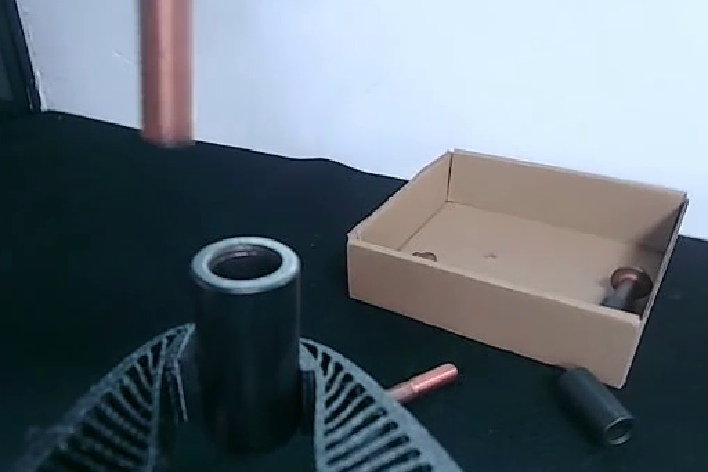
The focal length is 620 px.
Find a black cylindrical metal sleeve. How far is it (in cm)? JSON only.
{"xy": [246, 404], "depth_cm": 11.6}
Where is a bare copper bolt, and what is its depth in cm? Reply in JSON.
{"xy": [443, 374], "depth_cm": 31.3}
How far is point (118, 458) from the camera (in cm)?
9.4
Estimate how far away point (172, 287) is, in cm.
41.4
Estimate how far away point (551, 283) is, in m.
0.368
